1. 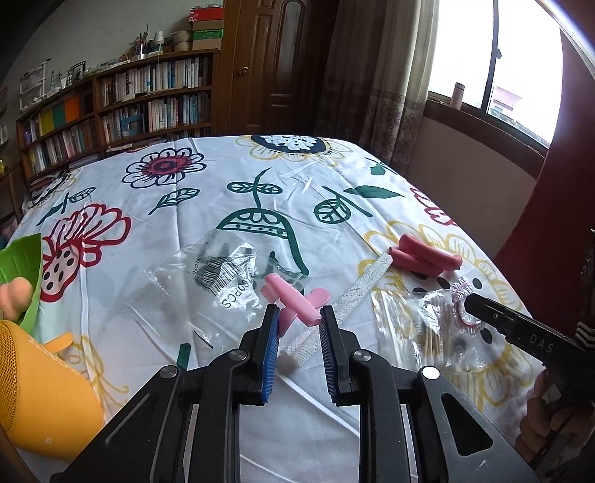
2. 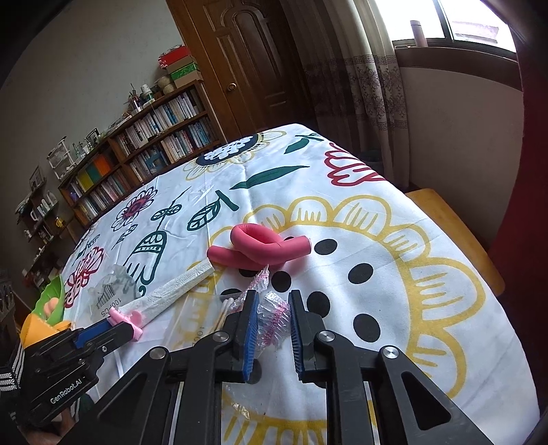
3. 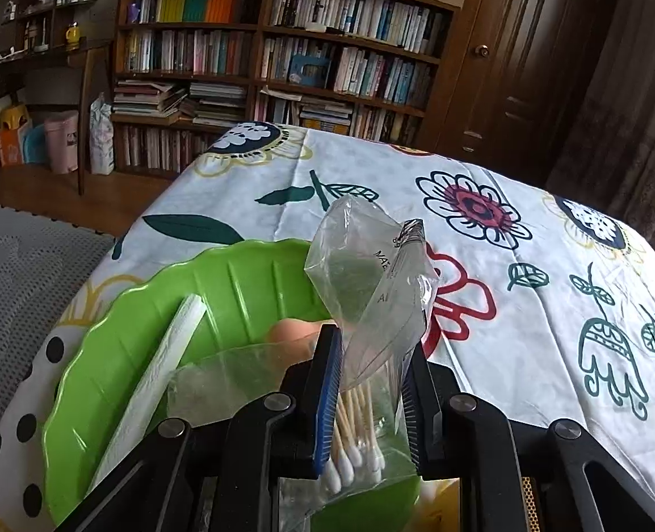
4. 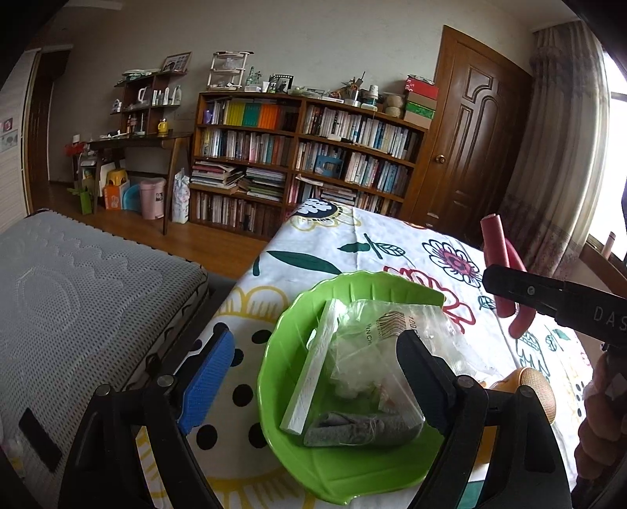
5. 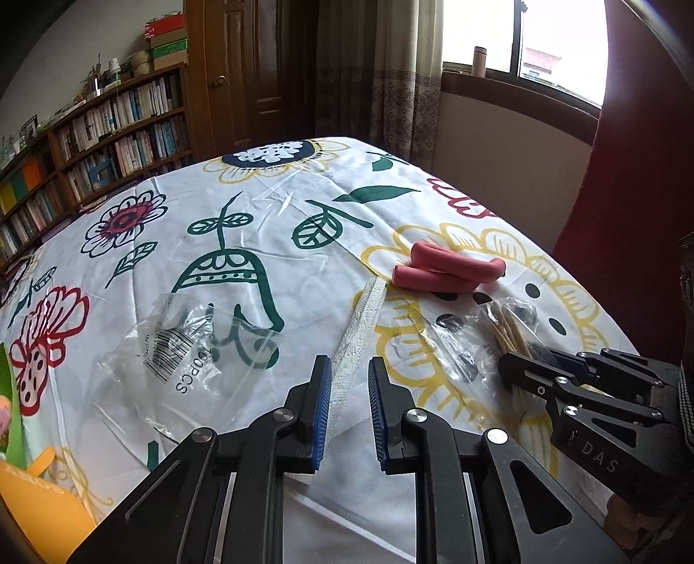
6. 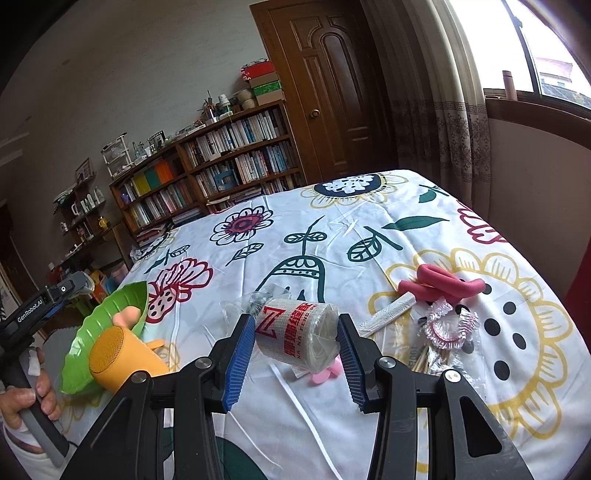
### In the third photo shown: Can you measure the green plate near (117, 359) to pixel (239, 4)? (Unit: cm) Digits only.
161.4

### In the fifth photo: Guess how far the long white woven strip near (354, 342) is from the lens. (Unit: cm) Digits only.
15.8

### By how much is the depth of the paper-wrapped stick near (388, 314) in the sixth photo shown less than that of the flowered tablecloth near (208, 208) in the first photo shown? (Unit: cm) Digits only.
4.2

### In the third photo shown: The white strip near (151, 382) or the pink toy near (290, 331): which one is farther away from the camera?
pink toy

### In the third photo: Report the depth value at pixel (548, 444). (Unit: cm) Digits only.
5.8

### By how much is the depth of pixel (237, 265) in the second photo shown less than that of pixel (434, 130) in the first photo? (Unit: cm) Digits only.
79.0

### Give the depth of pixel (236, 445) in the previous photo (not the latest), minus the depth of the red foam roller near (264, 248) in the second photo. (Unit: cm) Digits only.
-8.4

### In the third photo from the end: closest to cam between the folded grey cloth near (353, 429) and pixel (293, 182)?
folded grey cloth near (353, 429)

